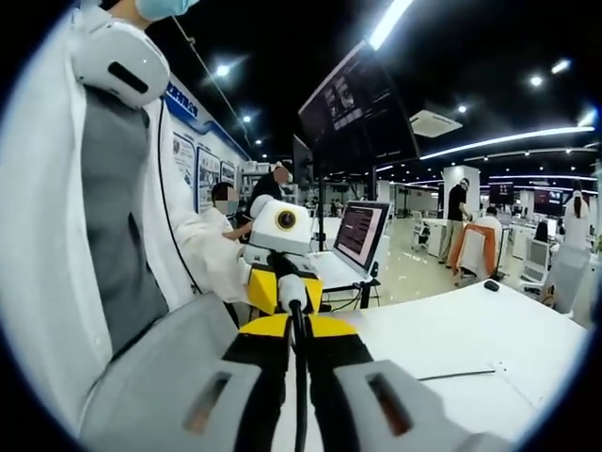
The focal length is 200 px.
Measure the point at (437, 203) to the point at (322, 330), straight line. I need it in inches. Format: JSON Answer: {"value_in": 246.1}
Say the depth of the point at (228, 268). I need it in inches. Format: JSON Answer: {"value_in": 11.8}
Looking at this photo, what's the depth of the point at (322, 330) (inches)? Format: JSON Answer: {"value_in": 3.4}
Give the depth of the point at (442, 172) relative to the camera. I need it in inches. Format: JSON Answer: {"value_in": 185.5}
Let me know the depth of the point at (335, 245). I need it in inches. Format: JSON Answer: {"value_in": 34.7}
